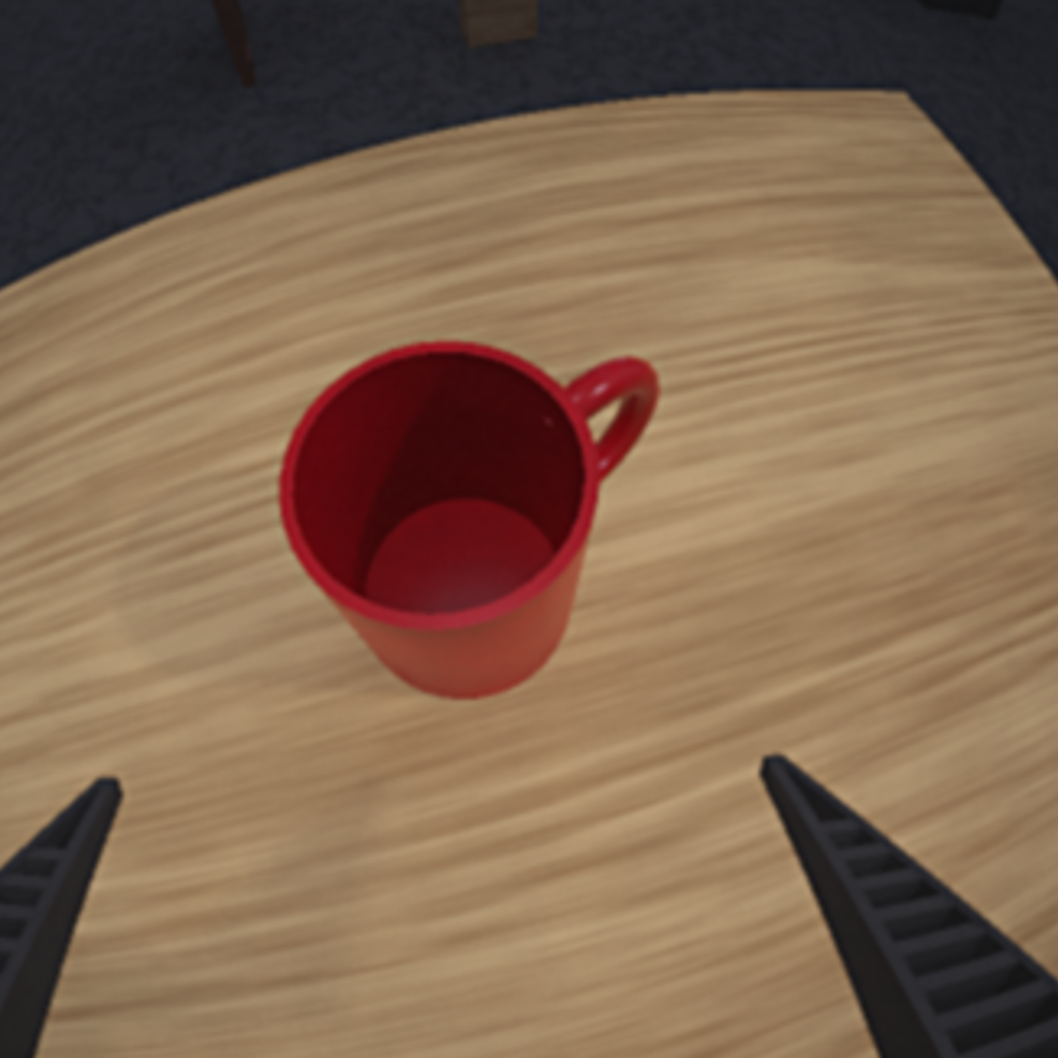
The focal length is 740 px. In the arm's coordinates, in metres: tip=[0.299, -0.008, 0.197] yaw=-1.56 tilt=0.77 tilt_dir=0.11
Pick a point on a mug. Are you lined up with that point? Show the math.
Mug: pixel (457, 506)
Where the gripper would land if lowered vertically: (474, 799)
Gap right in the picture ≈ -0.001 m
Gap up in the picture ≈ 0.090 m
Picture right, in the arm's axes = (cos(yaw), sin(yaw)) = (cos(-1.56), sin(-1.56)) = (0.011, -1.000)
Picture up, in the arm's axes = (-sin(yaw), cos(yaw)) = (1.000, 0.011)
Move = gap right · picture right + gap up · picture up = -0.001 · (0.011, -1.000) + 0.090 · (1.000, 0.011) = (0.090, 0.002) m
Target = tip + move = (0.299, -0.008) + (0.090, 0.002) = (0.389, -0.006) m
Distance to move = √(0.090² + 0.002²) = 0.090 m
Lined up (within 0.02 m)? 0.090 ≥ 0.02, so no
